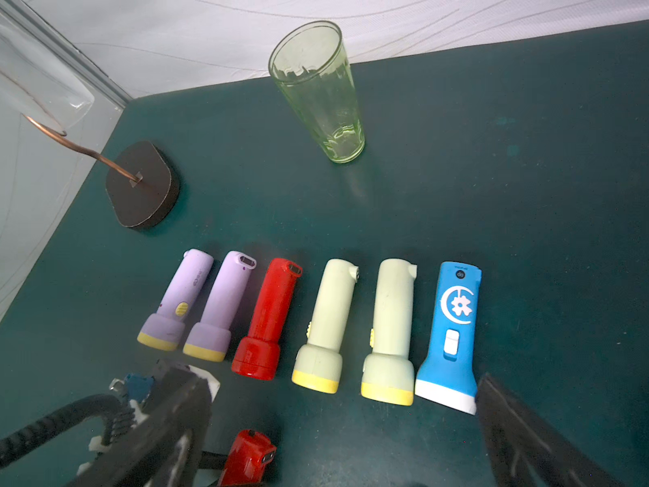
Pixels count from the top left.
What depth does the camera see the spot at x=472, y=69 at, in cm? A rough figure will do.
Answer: Around 35 centimeters.
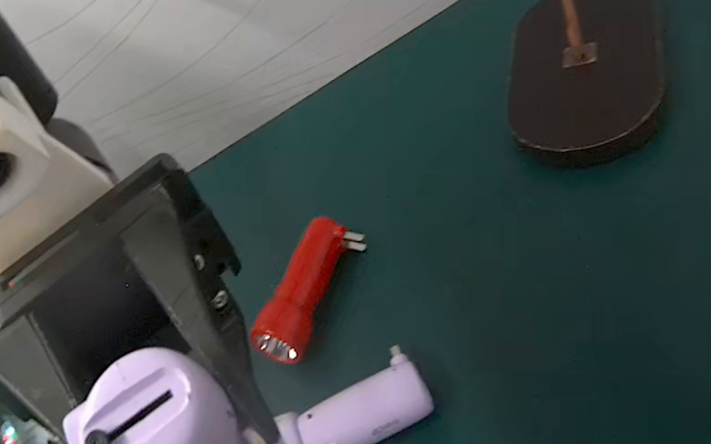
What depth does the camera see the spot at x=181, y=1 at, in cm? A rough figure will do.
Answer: Around 70 centimeters.
